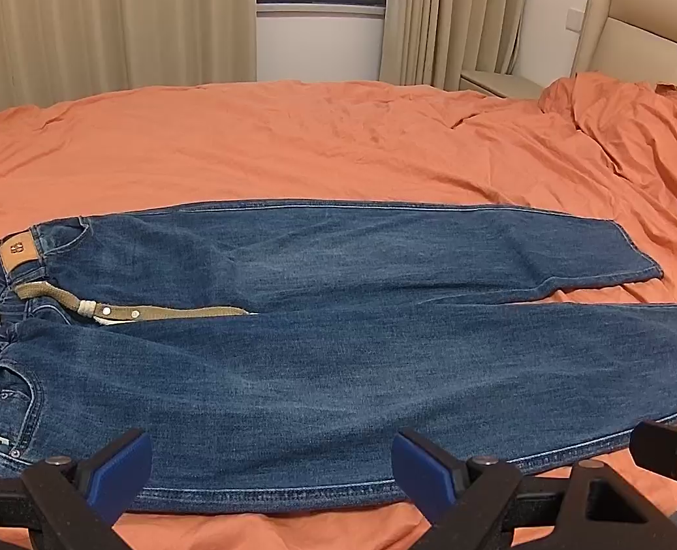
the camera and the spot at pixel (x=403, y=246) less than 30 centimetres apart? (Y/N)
N

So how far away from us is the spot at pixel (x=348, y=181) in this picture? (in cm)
Looks like 72.8 centimetres.

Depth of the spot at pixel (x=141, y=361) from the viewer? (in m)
0.394 metres from the camera.

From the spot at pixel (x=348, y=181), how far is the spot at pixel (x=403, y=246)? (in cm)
My estimate is 16.5 centimetres.

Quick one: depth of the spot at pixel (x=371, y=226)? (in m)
About 0.641 metres.

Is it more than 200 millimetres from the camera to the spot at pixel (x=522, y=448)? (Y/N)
Y

